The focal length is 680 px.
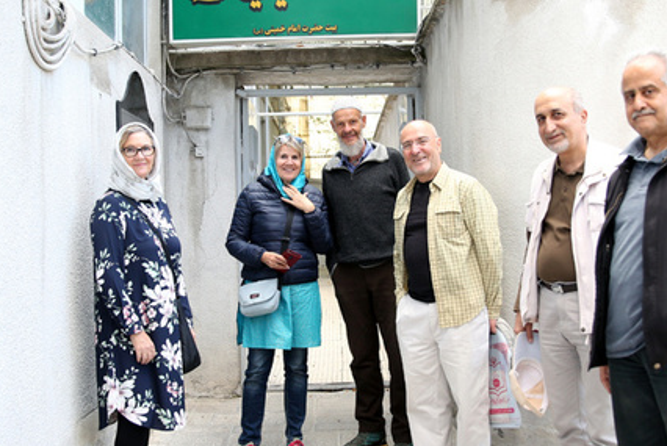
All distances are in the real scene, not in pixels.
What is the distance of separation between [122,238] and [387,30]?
10.8ft

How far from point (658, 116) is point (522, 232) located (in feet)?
4.71

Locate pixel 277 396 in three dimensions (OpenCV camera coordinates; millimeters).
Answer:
(-461, 1461, 5761)

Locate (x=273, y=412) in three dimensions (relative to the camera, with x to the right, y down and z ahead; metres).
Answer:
(-0.46, 1.47, 5.31)

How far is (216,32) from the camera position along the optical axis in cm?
580

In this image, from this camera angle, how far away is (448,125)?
15.8 feet

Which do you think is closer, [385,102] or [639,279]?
[639,279]

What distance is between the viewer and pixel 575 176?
9.85 ft

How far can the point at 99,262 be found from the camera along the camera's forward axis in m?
3.23

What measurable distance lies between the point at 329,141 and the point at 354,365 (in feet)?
52.1

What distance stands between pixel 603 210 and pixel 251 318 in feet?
7.44

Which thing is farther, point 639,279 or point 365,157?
point 365,157

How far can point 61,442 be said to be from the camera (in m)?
3.21

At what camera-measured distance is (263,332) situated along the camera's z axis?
13.6ft

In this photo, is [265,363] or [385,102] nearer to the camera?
[265,363]

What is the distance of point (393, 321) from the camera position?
4.16 metres

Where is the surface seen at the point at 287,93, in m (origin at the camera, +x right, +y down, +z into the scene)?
(-0.40, -1.14, 6.07)

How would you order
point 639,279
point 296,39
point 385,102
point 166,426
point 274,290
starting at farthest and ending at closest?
point 385,102 → point 296,39 → point 274,290 → point 166,426 → point 639,279

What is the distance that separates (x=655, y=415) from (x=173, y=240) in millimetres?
2324

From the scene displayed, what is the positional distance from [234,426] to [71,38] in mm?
2994

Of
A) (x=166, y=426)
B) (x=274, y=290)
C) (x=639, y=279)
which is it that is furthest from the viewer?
(x=274, y=290)

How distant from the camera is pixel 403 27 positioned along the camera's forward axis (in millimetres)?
5656

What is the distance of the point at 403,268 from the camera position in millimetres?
3681
